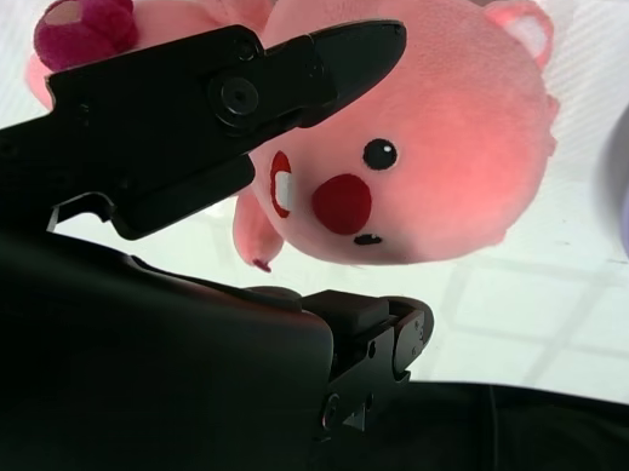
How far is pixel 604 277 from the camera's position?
30.8cm

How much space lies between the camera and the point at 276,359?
3.09 inches

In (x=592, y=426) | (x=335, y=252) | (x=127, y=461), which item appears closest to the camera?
(x=127, y=461)

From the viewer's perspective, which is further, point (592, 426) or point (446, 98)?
point (592, 426)

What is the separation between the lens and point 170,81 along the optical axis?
2.95 inches

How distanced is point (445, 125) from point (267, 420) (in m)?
0.10

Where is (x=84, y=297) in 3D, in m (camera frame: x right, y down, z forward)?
(-0.027, 0.007, 0.058)

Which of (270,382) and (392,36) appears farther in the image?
(392,36)

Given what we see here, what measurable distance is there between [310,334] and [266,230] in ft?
0.47

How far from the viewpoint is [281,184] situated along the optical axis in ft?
0.52

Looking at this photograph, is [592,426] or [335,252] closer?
[335,252]

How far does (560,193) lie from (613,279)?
8.8cm

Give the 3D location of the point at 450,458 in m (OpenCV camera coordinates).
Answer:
(0.234, 0.384, 0.818)

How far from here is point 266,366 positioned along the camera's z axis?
0.08 metres

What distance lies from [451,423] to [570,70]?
775 mm

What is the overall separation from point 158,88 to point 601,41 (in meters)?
0.21

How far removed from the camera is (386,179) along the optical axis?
150 mm

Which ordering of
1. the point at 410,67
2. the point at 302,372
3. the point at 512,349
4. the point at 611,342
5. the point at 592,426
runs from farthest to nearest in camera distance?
1. the point at 592,426
2. the point at 512,349
3. the point at 611,342
4. the point at 410,67
5. the point at 302,372

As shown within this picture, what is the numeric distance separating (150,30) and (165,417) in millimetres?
148

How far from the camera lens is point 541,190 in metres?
0.27

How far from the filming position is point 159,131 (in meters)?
0.07

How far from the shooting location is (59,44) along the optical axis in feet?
0.52

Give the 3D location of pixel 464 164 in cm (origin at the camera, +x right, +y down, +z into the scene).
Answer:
(4.8, -2.3, 14.9)
